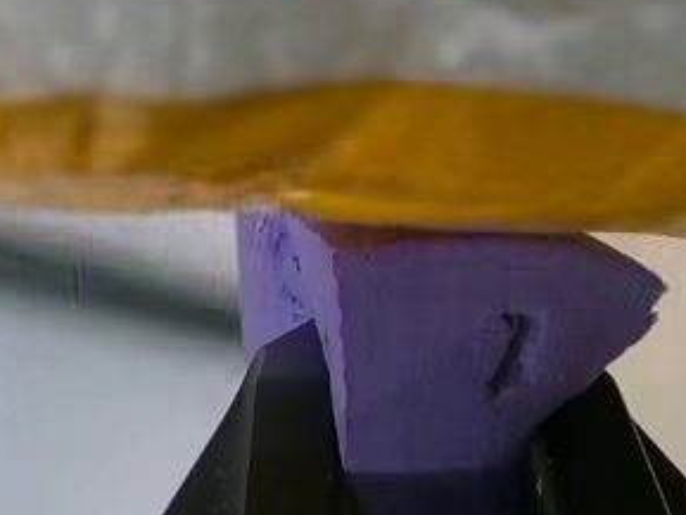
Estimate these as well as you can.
In this picture, how far from the camera is the point at x=475, y=480?
=> 7.3 cm
Estimate depth: the point at x=471, y=383.
=> 6.8 cm
What's the camera's distance to the point at x=115, y=198?
=> 6.3 cm
Please determine how far apart the point at x=566, y=418 and the point at x=267, y=447 are.
=> 2.3 cm
Range to the point at x=183, y=10?
=> 5.2 cm
